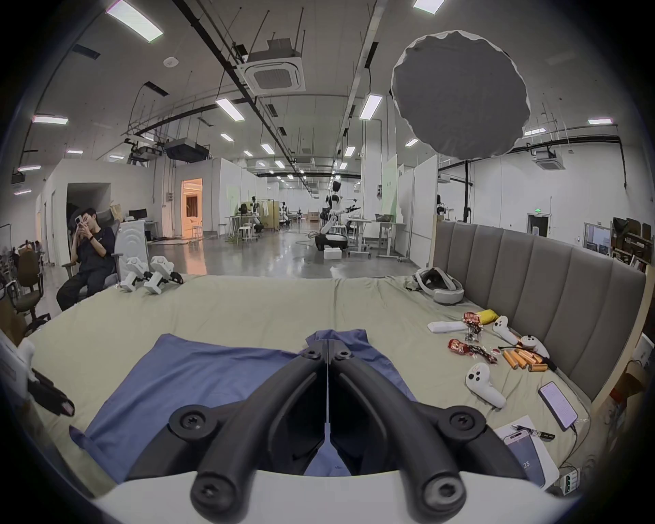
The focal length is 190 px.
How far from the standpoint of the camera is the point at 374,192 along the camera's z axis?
561.7 cm

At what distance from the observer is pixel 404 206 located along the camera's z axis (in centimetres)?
368.2

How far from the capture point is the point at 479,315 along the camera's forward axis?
56.1 cm

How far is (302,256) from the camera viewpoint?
12.587 feet

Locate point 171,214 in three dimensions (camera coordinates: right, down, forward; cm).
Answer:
(-583.2, -178.2, 556.9)

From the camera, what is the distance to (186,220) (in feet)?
19.719

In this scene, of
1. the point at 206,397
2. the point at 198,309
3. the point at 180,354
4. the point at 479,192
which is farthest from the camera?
the point at 479,192

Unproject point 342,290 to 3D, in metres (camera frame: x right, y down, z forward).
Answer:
(0.069, 0.130, 0.888)

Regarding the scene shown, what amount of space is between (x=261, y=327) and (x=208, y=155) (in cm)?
783.3

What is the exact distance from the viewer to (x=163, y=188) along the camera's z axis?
5.037 meters

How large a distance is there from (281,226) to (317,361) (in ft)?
23.435

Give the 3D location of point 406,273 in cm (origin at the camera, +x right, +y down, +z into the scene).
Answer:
(121.1, 16.1, 281.6)

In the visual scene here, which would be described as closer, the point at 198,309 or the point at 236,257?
the point at 198,309

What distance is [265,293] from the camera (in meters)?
0.827

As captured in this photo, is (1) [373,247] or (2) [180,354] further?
(1) [373,247]

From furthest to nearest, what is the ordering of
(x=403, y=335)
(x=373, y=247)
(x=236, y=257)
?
(x=373, y=247)
(x=236, y=257)
(x=403, y=335)

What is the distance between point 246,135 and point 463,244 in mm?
7950

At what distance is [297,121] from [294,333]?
7754mm

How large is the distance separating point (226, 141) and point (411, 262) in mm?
7526

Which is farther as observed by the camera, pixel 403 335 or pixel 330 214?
pixel 330 214

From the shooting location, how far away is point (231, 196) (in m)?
6.499

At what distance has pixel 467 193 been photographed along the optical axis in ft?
3.794

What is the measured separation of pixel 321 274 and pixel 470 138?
7.922 ft
